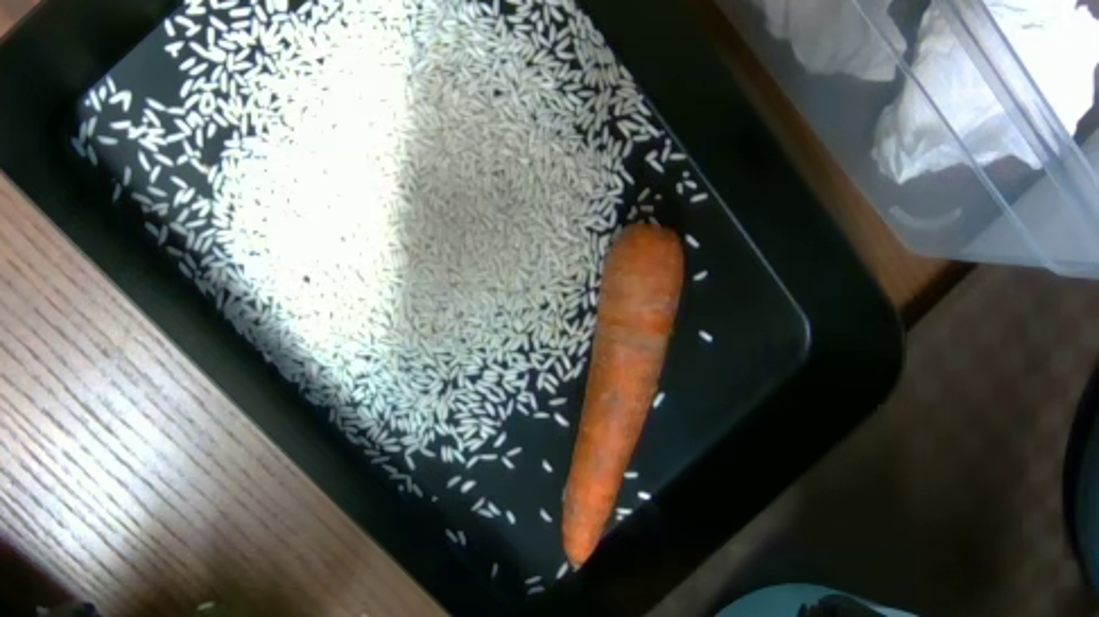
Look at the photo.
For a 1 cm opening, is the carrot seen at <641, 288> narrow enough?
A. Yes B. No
B
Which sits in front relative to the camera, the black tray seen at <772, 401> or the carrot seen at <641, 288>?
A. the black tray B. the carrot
B
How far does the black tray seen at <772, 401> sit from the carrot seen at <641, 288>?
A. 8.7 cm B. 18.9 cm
A
